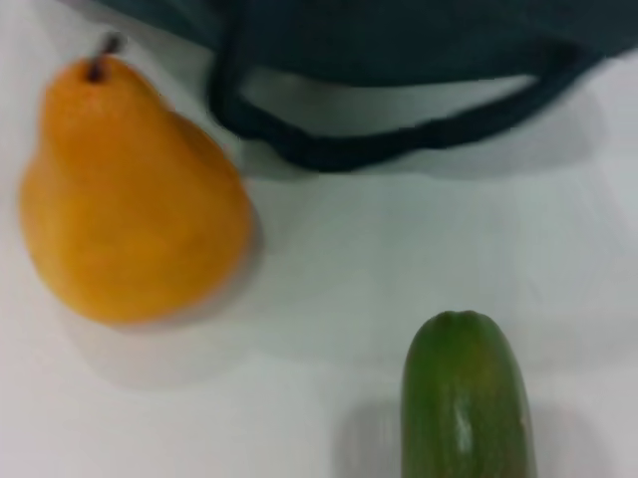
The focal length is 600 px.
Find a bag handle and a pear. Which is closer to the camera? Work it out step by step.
Bag handle: pixel (391, 144), depth ≈ 26.8 cm
Pear: pixel (136, 213), depth ≈ 18.7 cm
Depths: 18.7 < 26.8
Answer: pear
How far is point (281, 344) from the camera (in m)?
0.232
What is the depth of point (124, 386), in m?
0.217
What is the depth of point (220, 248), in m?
0.214
